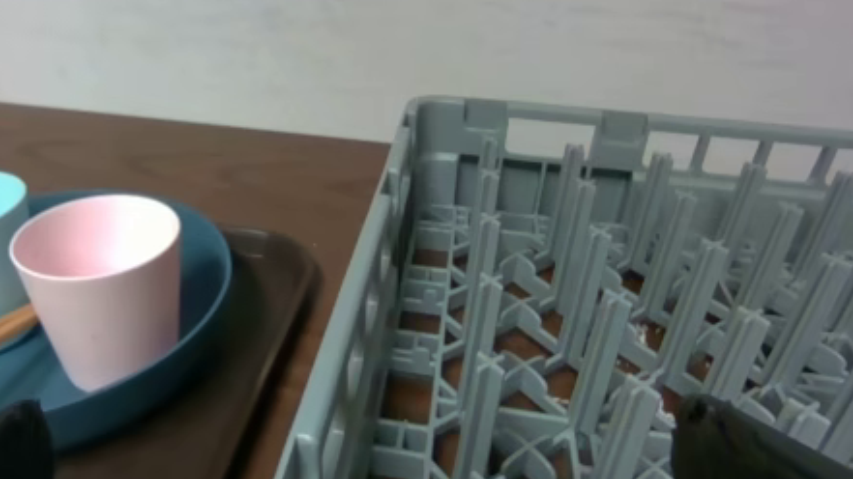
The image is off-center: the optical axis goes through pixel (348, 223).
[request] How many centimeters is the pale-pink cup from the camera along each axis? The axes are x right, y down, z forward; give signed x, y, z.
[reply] [-13.0, 1.3, 32.4]
